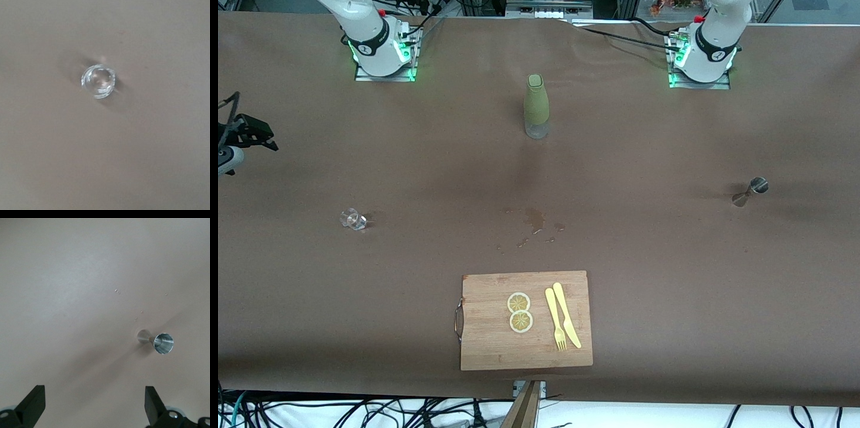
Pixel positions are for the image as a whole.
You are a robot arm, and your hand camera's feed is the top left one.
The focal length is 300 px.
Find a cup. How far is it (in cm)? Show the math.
Position in the image: (99, 80)
Opposite edges: (86, 69), (113, 91)
Apparent size = sqrt((113 - 86)^2 + (91 - 69)^2) = 35 px
Physical size: about 5.5 cm
Distance = focal length * physical size / apparent size = 300 * 5.5 / 35 = 47.1 cm
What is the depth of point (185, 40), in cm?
45.9
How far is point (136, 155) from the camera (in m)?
0.517
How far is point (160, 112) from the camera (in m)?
0.492
